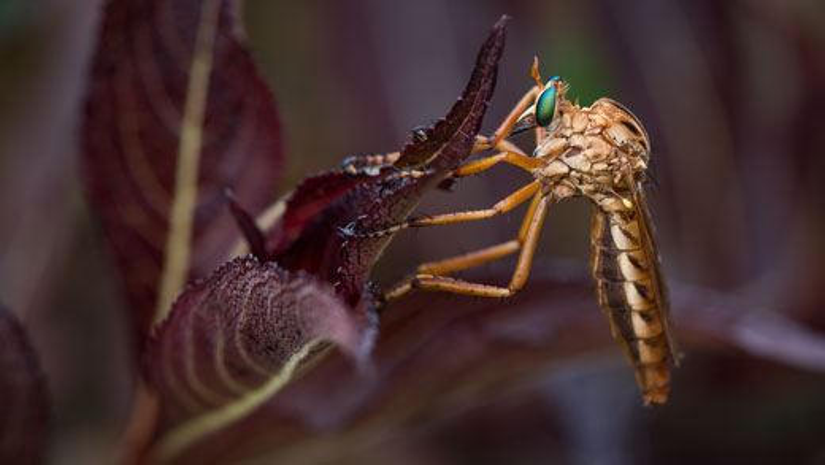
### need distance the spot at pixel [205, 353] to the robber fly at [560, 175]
27 mm

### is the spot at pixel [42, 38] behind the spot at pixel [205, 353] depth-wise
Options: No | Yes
Yes

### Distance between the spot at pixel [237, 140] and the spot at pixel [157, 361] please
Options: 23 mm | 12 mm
12 mm

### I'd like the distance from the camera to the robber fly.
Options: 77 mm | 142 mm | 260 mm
77 mm

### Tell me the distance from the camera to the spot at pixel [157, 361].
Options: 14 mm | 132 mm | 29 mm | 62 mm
62 mm

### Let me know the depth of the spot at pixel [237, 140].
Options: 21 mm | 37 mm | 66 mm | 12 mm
66 mm

